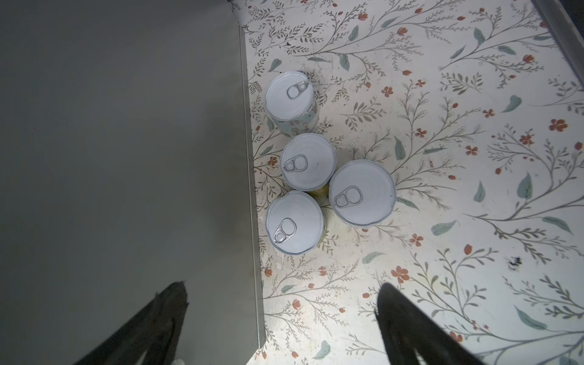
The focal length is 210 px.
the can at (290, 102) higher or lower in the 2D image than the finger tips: Higher.
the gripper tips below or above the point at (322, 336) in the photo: Above.
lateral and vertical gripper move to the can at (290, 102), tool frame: 1.8 cm to the right, then 4.5 cm up.
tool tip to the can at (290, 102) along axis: 25.3 cm.
